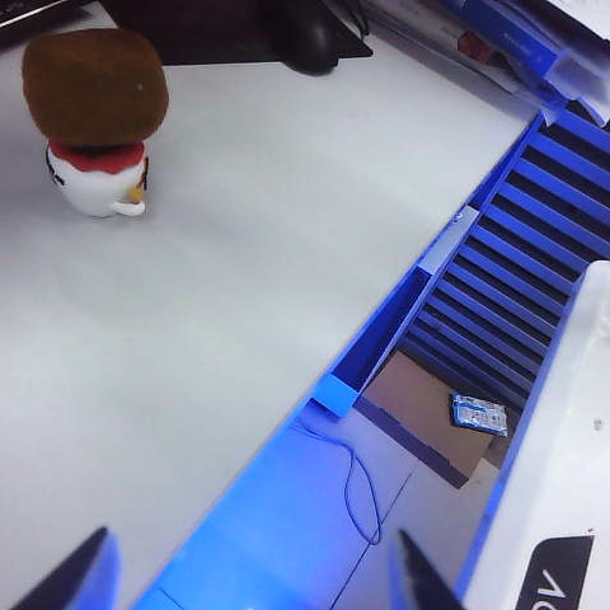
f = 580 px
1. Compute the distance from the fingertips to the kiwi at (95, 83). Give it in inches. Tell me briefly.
Something like 9.9 inches.
